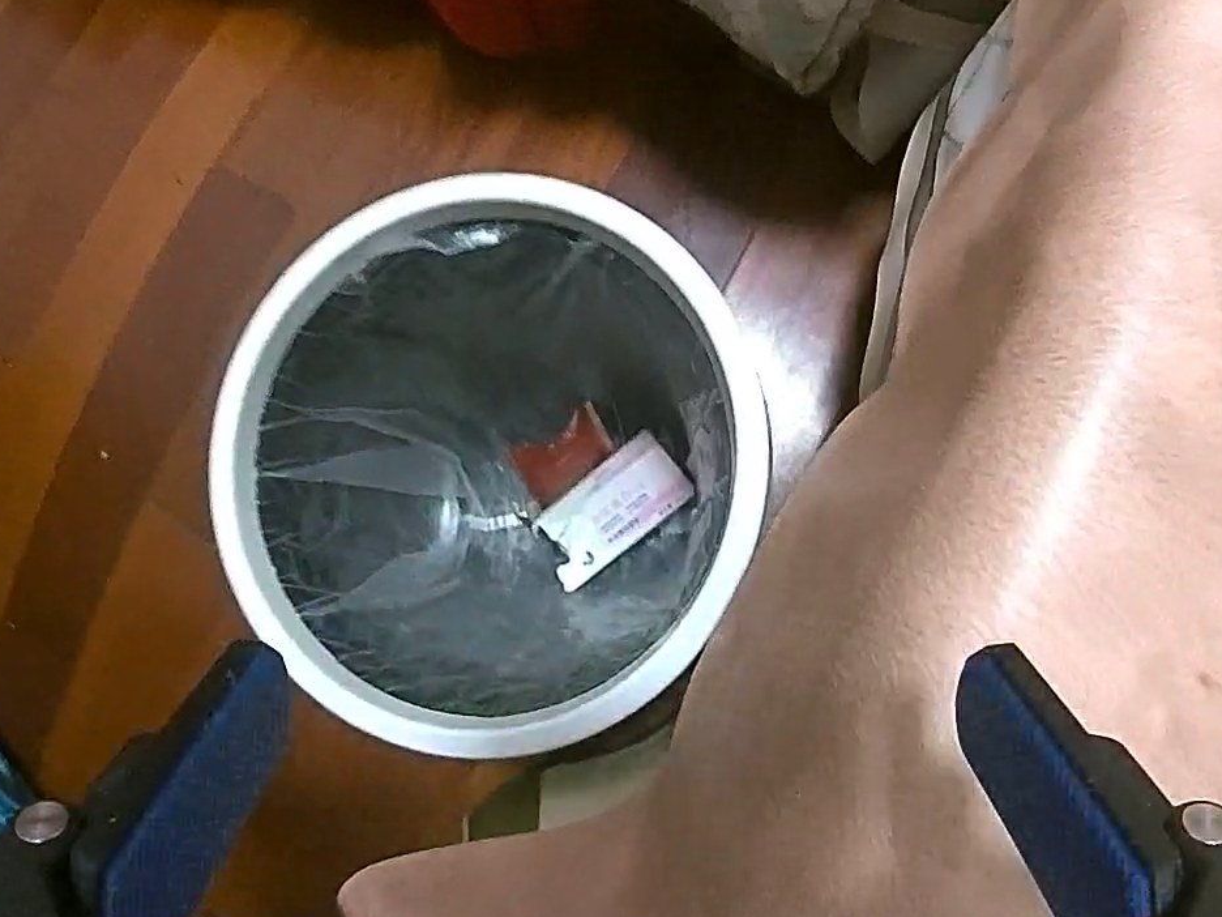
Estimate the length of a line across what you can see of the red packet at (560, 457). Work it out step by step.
True span ≈ 7.0 cm
Opposite edges: (525, 480), (605, 430)
Apparent span = √((605 − 525)² + (480 − 430)²) = 94 px
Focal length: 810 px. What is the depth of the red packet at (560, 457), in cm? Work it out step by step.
Distance = focal length × true span / apparent span = 810 × 7.0 / 94 = 60.3 cm
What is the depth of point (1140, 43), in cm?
16.5
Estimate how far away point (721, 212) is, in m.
0.62
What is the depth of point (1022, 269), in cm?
17.7
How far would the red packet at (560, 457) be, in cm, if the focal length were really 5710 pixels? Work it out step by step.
Distance = focal length × true span / apparent span = 5710 × 7.0 / 94 = 425.2 cm
